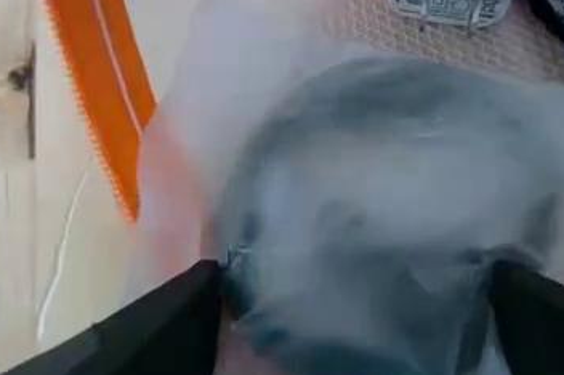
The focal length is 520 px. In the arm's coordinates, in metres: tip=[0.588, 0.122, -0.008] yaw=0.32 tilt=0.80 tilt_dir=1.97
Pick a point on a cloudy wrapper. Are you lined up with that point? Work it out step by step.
Cloudy wrapper: at (382, 231)
Where the gripper would land, going straight down: (363, 288)
Gap right in the image ≈ 0.004 m
Gap up in the image ≈ 0.010 m
Image right, in the arm's axes = (cos(yaw), sin(yaw)) = (cos(0.32), sin(0.32)) = (0.949, 0.315)
Image up, in the arm's axes = (-sin(yaw), cos(yaw)) = (-0.315, 0.949)
Move = gap right · image right + gap up · image up = 0.004 · (0.949, 0.315) + 0.010 · (-0.315, 0.949) = (0.001, 0.011) m
Target = tip + move = (0.588, 0.122) + (0.001, 0.011) = (0.589, 0.133) m
Length of the move = √(0.001² + 0.011²) = 0.011 m
Lined up (within 0.02 m)? 0.011 < 0.02, so yes
